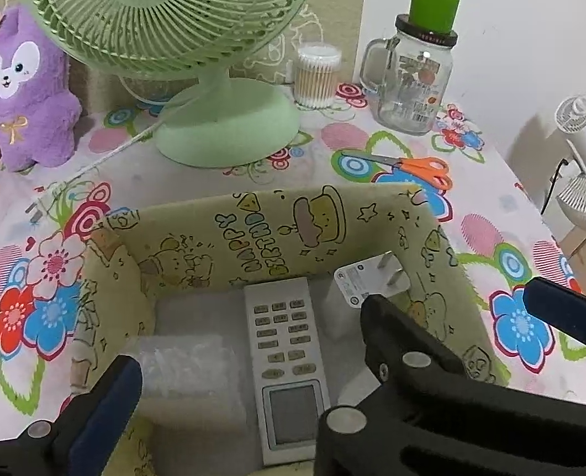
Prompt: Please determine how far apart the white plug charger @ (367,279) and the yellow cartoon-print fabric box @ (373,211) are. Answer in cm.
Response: 4.3

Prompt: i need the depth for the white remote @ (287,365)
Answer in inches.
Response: 7.8

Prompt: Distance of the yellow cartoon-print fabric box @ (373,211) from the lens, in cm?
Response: 20.7

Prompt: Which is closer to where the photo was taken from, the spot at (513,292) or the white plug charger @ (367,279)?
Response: white plug charger @ (367,279)

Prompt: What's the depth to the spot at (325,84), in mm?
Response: 396

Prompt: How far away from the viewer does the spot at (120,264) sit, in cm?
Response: 18.0

